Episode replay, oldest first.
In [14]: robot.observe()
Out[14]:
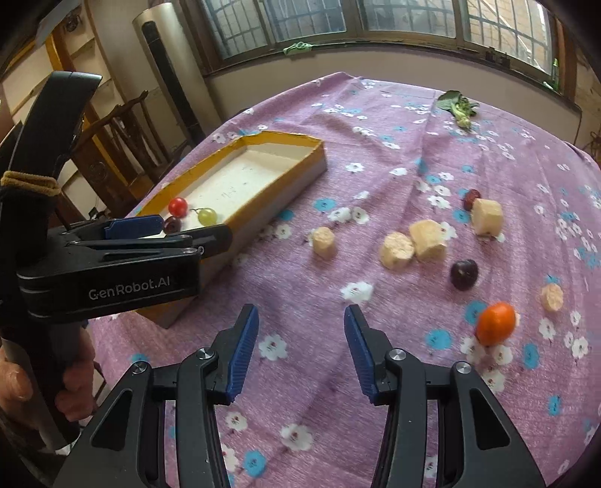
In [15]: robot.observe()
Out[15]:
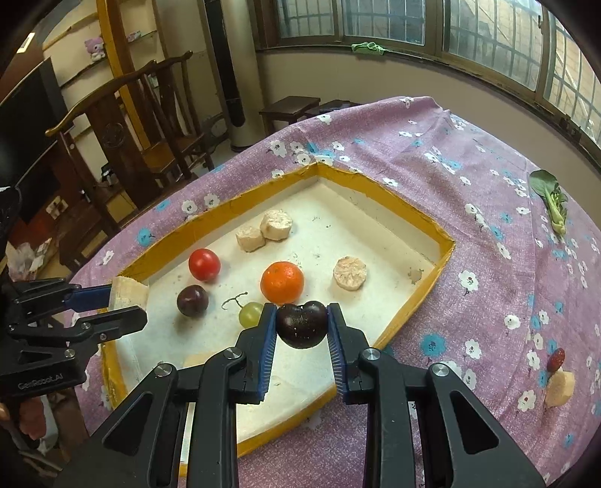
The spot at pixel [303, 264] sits eight inches from the camera.
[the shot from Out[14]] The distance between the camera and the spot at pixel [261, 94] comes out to fifty-eight inches.
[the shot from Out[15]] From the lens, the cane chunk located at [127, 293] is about five inches away.
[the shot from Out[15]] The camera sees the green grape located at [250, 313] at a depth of seven inches.
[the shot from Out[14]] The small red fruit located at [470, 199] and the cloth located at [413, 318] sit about six inches from each other.
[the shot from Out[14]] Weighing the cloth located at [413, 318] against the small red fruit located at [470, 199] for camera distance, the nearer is the cloth.
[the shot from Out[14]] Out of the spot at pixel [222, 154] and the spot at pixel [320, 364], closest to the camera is the spot at pixel [320, 364].
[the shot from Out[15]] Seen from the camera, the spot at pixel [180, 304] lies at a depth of seven inches.
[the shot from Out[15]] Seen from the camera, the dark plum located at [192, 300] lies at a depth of seven inches.
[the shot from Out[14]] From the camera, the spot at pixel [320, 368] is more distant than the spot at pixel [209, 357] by three inches.
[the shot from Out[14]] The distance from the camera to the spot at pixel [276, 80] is fifty-two inches.
